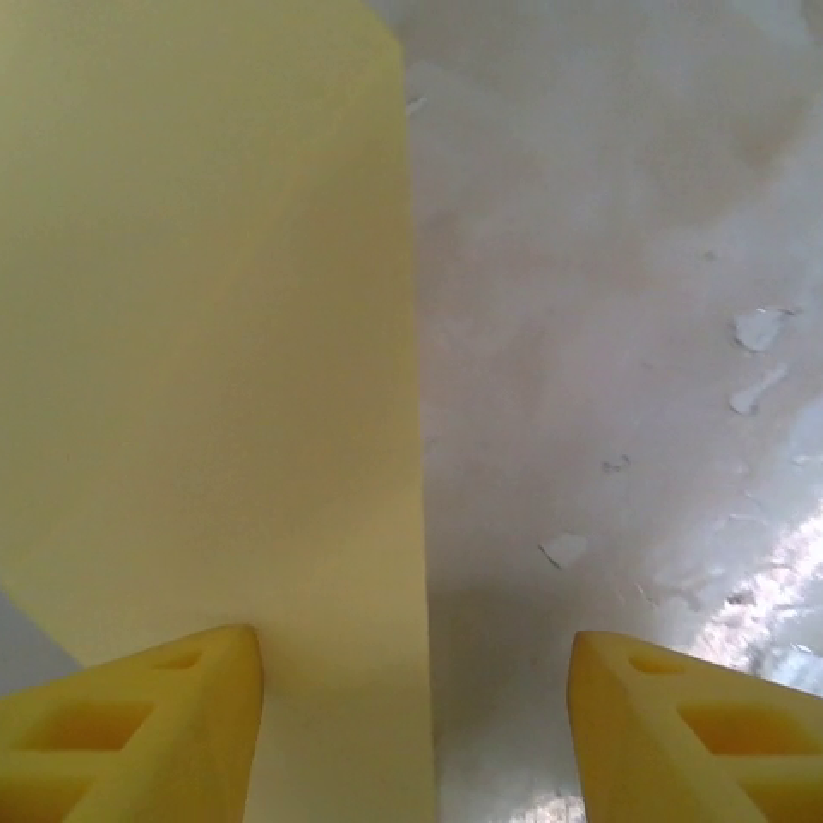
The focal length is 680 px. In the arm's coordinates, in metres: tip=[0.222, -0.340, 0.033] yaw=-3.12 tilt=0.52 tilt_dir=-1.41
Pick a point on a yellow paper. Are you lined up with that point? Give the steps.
Yellow paper: at (143, 372)
Spot straight below the gripper: (423, 627)
Error right in the image: about -0.049 m
Error up in the image: about 0.044 m
Image right, in the arm's axes = (cos(yaw), sin(yaw)) = (cos(-3.12), sin(-3.12)) = (-1.000, -0.022)
Image up, in the arm's axes = (-sin(yaw), cos(yaw)) = (0.022, -1.000)
Move = error right * image right + error up * image up = -0.049 * (-1.000, -0.022) + 0.044 * (0.022, -1.000) = (0.050, -0.043) m
Goal = tip + move = (0.222, -0.340) + (0.050, -0.043) = (0.272, -0.383) m
Distance to move = sqrt(0.050^2 + (-0.043)^2) = 0.066 m
Lined up (within 0.02 m)? 0.066 >= 0.02, so no
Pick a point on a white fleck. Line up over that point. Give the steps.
White fleck: at (746, 402)
Spot straight below the gripper: (423, 627)
Error right in the image: about 0.053 m
Error up in the image: about 0.039 m
Image right, in the arm's axes = (cos(yaw), sin(yaw)) = (cos(-3.12), sin(-3.12)) = (-1.000, -0.022)
Image up, in the arm's axes = (-sin(yaw), cos(yaw)) = (0.022, -1.000)
Move = error right * image right + error up * image up = 0.053 * (-1.000, -0.022) + 0.039 * (0.022, -1.000) = (-0.052, -0.040) m
Goal = tip + move = (0.222, -0.340) + (-0.052, -0.040) = (0.170, -0.380) m
Distance to move = sqrt((-0.052)^2 + (-0.040)^2) = 0.066 m
Lined up before the move (within 0.02 m)? 0.066 >= 0.02, so no
